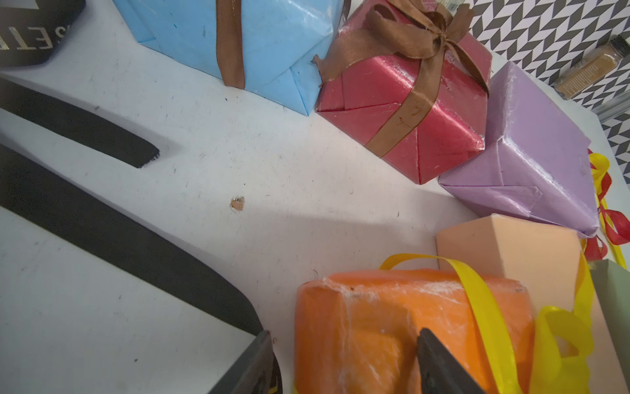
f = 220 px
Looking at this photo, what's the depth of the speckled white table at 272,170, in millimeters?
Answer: 183 mm
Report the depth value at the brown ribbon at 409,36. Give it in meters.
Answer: 0.151 m
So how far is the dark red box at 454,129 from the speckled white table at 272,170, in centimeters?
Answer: 14.8 cm
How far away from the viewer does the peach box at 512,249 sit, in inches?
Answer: 6.9 in
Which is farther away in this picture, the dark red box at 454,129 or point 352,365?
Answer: the dark red box at 454,129
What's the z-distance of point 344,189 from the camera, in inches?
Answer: 8.1 in
